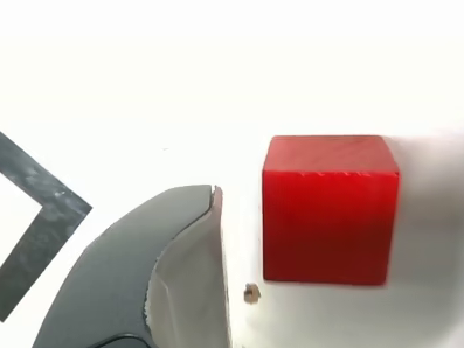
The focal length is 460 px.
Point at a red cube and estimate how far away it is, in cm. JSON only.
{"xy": [329, 186], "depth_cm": 13.3}
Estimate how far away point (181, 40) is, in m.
0.161
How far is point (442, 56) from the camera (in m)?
0.148
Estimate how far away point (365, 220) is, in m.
0.135
